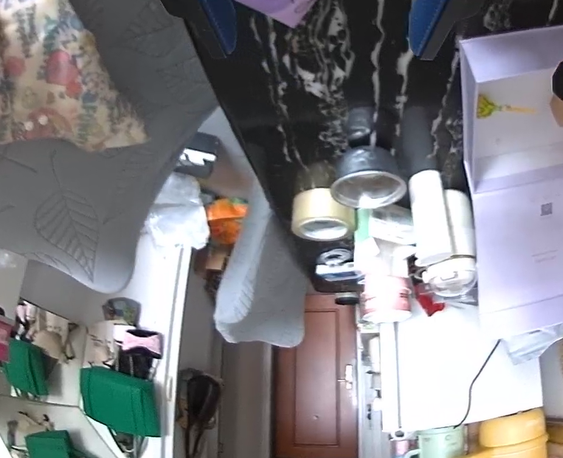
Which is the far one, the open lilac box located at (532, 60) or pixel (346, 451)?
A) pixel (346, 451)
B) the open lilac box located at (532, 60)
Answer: A)
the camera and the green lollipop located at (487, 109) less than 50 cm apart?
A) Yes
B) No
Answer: A)
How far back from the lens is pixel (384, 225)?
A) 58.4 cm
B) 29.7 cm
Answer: A)
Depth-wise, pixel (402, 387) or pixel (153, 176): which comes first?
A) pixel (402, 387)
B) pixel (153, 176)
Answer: B)
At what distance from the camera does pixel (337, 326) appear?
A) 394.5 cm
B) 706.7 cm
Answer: A)
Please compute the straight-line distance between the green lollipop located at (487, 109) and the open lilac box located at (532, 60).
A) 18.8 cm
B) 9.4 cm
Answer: B)
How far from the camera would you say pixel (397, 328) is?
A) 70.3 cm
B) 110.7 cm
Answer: B)
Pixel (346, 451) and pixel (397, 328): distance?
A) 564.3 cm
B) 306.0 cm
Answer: B)
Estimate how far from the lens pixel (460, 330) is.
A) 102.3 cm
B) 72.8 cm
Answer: A)
